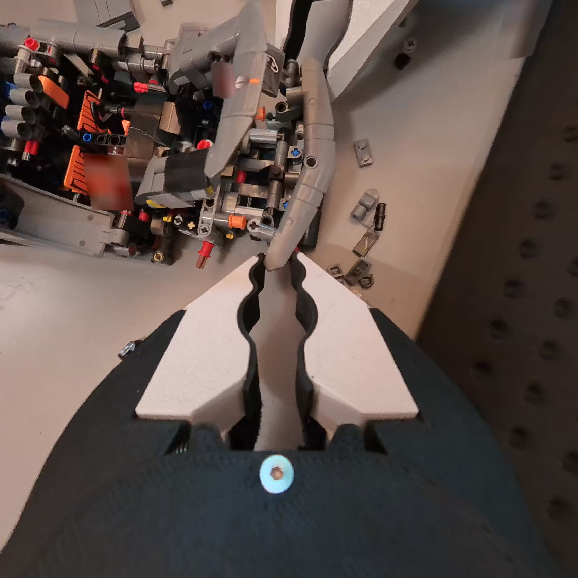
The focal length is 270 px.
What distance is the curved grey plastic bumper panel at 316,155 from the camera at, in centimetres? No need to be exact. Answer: Approx. 13 centimetres
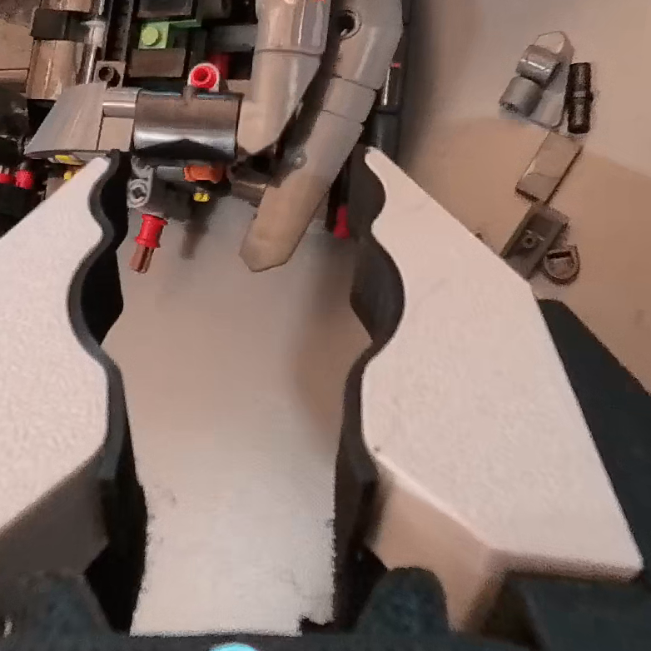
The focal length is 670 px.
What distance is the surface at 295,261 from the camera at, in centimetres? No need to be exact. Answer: Approx. 18 centimetres
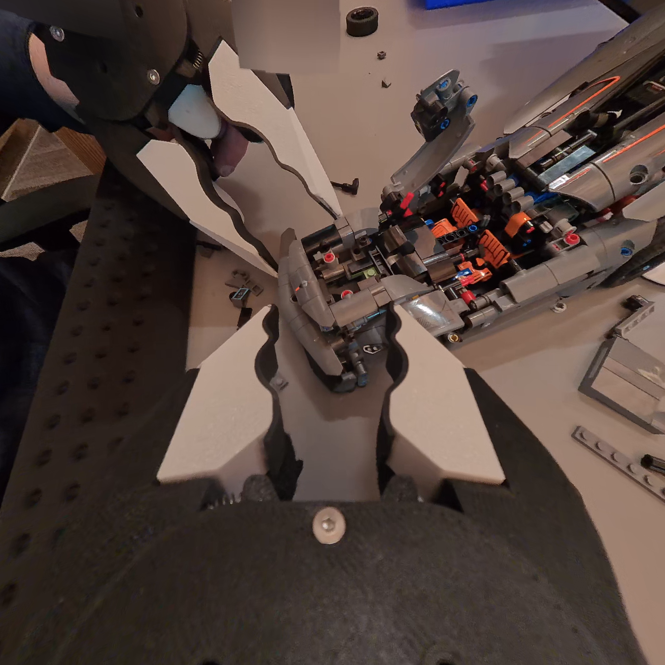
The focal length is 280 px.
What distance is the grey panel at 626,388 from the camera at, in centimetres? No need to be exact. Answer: Approx. 16 centimetres
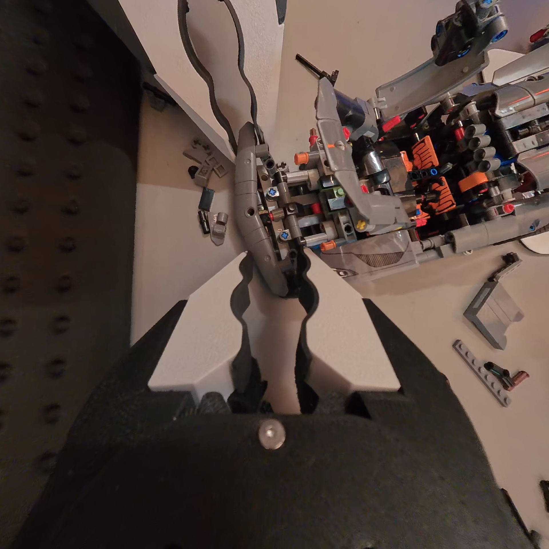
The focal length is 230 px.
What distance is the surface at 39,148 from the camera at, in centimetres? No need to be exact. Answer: Approx. 13 centimetres
